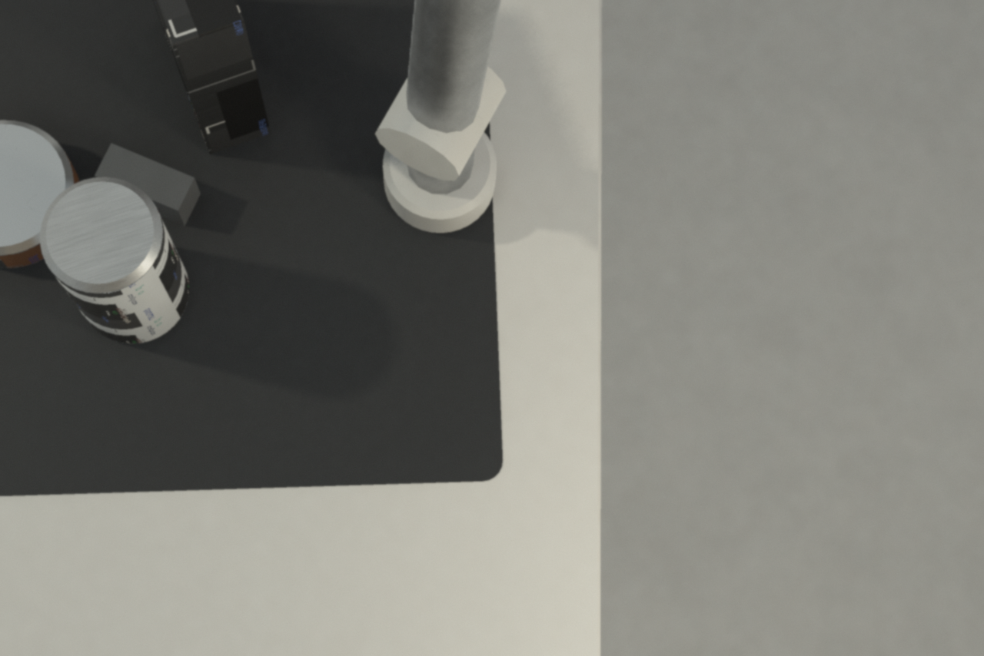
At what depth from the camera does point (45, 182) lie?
3.503 feet

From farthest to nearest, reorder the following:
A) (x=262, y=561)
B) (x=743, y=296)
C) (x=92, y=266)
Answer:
1. (x=743, y=296)
2. (x=262, y=561)
3. (x=92, y=266)

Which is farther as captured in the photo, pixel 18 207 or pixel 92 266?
pixel 18 207

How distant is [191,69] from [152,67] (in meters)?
0.150

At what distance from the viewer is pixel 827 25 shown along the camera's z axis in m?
1.893

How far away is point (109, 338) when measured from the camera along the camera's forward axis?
1075 millimetres

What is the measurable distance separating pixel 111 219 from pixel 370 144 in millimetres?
203

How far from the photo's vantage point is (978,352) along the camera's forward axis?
1810 mm

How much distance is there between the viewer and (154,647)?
1.038 m

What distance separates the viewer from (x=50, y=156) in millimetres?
1072

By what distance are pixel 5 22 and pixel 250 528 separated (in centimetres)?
35.9

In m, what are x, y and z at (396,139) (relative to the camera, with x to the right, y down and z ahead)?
(-0.053, -0.104, 0.985)

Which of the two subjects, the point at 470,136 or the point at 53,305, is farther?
the point at 53,305

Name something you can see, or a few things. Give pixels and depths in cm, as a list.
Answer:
- can (115, 259): 96.7 cm

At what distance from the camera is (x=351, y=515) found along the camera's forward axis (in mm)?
1061

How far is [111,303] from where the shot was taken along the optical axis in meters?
0.987

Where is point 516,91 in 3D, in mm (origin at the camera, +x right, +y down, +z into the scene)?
(15, -149, 1131)

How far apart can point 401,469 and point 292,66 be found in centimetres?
26.6
